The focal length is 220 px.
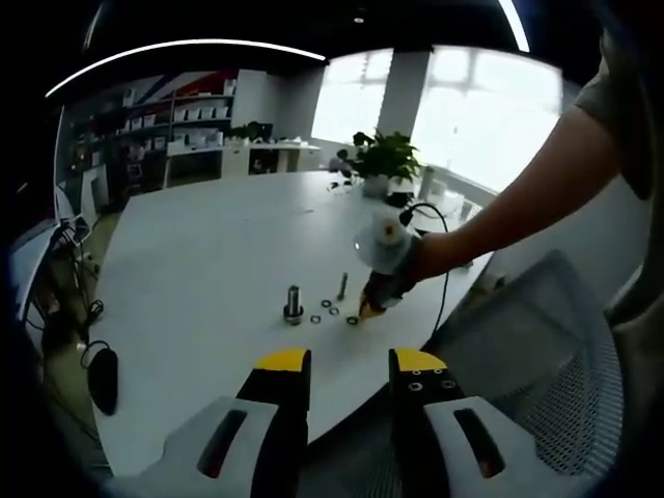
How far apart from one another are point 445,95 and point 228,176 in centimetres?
308.7

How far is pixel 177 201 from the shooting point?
0.68 metres

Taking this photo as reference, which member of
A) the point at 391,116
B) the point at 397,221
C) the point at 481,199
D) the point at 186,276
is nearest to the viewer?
the point at 397,221

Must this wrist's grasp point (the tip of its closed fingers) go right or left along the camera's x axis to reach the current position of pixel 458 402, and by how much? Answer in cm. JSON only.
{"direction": "right", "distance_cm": 4.3}

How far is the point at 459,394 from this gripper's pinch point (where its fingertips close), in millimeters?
76

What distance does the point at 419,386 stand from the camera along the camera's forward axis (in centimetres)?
7.6

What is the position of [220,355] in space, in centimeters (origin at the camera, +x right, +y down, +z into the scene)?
(-18.8, 15.1, 26.2)

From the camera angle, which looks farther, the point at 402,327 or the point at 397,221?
the point at 402,327

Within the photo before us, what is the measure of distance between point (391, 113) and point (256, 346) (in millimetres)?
3316

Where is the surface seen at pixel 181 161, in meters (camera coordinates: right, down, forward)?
(-3.405, -1.895, 3.255)

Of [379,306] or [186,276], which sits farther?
[186,276]

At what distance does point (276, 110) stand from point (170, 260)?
5521 mm

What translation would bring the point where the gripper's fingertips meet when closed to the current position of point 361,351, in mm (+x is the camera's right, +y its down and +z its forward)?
(26, 105, 203)

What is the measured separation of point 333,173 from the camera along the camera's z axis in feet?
4.86

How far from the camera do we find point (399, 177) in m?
1.07

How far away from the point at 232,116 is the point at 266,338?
5450mm

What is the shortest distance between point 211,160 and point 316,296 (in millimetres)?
4658

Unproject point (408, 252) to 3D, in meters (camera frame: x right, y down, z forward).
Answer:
(0.078, -0.001, 0.274)

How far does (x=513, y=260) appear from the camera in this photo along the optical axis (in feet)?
6.47

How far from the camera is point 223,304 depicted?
34.6 cm

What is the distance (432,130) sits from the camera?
7.891ft

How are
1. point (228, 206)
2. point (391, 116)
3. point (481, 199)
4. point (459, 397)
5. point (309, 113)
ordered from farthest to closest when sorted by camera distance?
point (309, 113), point (391, 116), point (481, 199), point (228, 206), point (459, 397)

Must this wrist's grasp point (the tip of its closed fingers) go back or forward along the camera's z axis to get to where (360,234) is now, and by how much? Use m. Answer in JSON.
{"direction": "forward", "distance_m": 0.166}

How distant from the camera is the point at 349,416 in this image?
0.756 ft

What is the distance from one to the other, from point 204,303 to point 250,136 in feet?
11.09

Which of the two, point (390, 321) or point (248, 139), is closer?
point (390, 321)

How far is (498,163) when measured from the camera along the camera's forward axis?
1.96 meters
